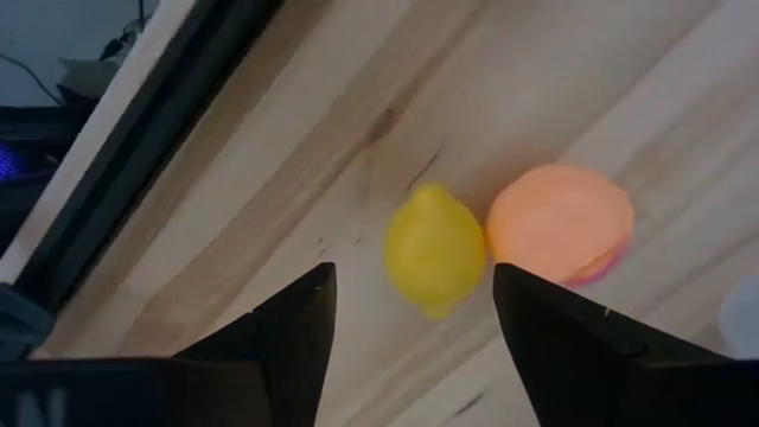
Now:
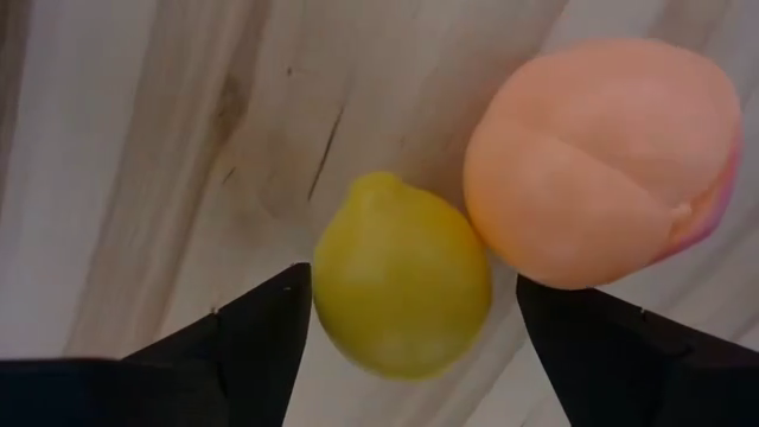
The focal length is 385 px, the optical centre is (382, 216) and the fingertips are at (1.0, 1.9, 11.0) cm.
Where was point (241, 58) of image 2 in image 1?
[400, 100]
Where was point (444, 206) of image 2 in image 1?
[470, 217]
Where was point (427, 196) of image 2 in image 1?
[462, 208]
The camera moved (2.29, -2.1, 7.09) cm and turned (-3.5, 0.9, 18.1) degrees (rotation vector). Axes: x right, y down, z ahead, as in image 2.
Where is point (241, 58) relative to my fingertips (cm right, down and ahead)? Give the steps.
In image 1: (400, 100)
Lens distortion: small
With the camera's turn undone = (400, 100) rotated by (3.5, -0.9, -18.1) degrees = (353, 75)
Disparity in x = 353 - 241 = 112 px
Pixels from centre = 353 - 382 = -29 px
Depth = (focal length * move right - pixels from centre * move ahead) / disparity = (385 * 2.29 - (-29) * 7.09) / 112 = (881.65 - (-205.61)) / 112 = 1087.26 / 112 = 9.7 cm
Right of the camera = (x - centre x) * depth / focal length = (241 - 382) * 9.7 / 385 = -3.6 cm
Down from the camera = (y - centre y) * depth / focal length = (58 - 216) * 9.7 / 385 = -4.0 cm
From the fingertips = (right, down, depth) - fingertips = (-3.6, -4.0, 9.7) - (1.0, 1.9, 11.0) = (-4.6, -5.9, -1.3) cm
Between the fingers? no
